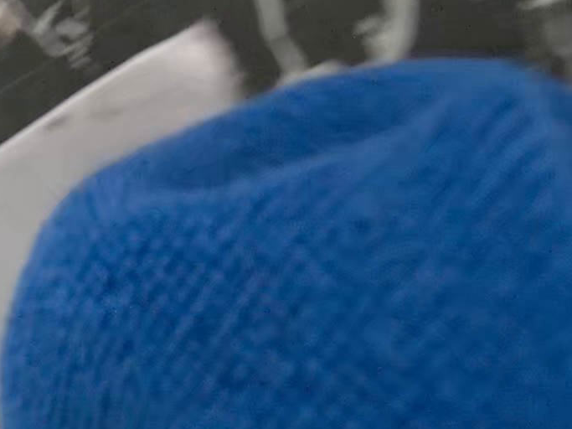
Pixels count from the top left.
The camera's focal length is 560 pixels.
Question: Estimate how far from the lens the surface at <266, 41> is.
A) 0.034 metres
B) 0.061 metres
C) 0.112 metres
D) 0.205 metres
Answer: C

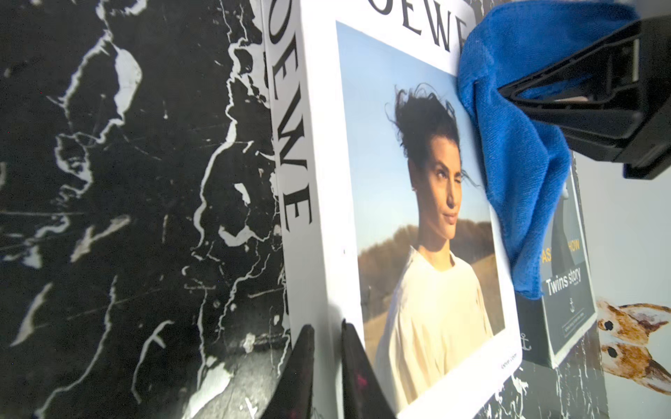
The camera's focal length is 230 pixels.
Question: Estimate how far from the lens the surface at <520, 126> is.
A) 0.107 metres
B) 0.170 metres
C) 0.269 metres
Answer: B

